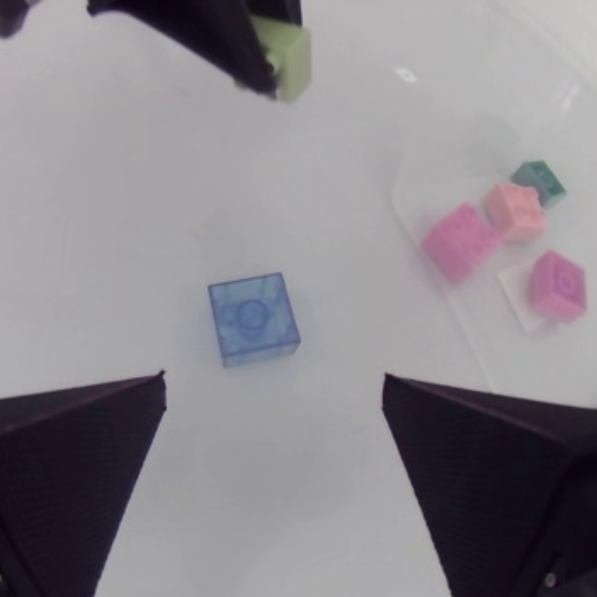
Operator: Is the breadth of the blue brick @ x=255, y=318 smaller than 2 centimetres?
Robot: No.
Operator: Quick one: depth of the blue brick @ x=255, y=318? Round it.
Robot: 6 inches.
